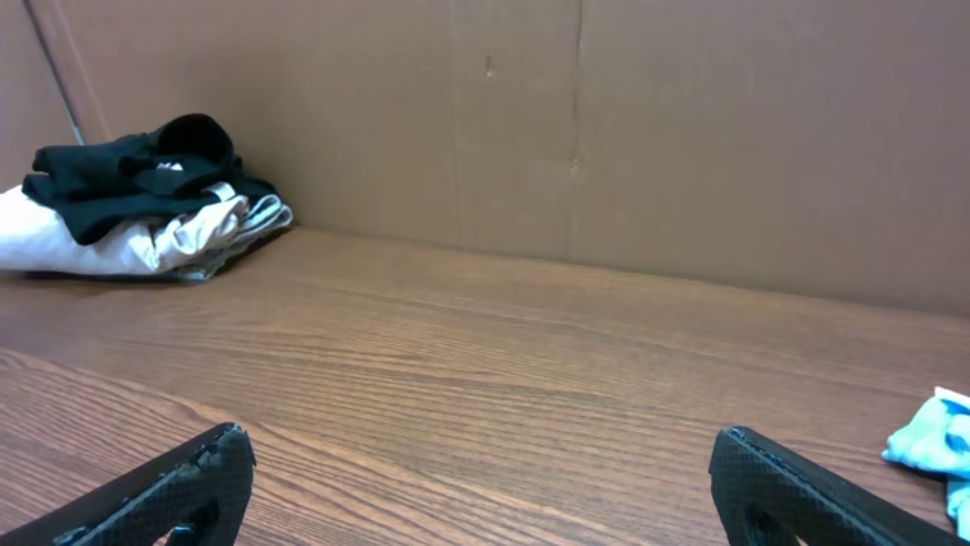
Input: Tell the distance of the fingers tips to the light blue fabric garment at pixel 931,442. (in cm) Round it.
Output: 38
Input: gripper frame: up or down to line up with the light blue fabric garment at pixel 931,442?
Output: down
